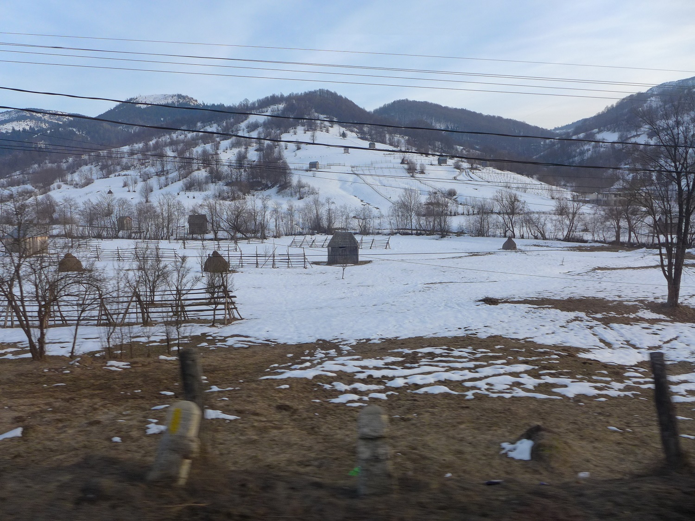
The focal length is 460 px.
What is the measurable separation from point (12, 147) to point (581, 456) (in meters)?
16.8

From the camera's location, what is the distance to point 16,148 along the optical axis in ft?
46.2

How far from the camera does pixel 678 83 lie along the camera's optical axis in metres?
18.3

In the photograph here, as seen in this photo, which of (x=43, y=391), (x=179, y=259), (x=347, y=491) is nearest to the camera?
(x=347, y=491)

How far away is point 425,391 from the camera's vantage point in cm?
922

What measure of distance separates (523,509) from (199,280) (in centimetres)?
2739

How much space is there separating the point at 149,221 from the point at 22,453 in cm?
8027

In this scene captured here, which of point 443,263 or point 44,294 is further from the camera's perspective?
point 443,263

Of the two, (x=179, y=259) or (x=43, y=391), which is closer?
(x=43, y=391)

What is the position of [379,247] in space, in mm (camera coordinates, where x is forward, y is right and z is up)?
(60406, 4248, 1773)

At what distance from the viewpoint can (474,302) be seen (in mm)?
21469

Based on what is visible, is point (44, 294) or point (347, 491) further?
point (44, 294)

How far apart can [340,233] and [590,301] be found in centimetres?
2808

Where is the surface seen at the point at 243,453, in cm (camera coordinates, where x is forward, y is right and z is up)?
(561, -127, -236)

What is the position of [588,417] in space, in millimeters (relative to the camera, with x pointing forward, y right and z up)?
(7633, 4020, -2626)

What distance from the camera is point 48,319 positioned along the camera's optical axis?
46.5ft

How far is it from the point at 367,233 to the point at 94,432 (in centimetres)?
7184

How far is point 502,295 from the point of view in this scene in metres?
23.6

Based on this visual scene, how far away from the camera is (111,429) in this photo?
20.8 ft

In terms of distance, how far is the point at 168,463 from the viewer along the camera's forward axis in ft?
13.3

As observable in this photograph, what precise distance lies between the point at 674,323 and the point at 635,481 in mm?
15465

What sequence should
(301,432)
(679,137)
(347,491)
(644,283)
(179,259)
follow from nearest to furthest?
(347,491) < (301,432) < (679,137) < (644,283) < (179,259)

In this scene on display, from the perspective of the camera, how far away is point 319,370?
10.9 meters
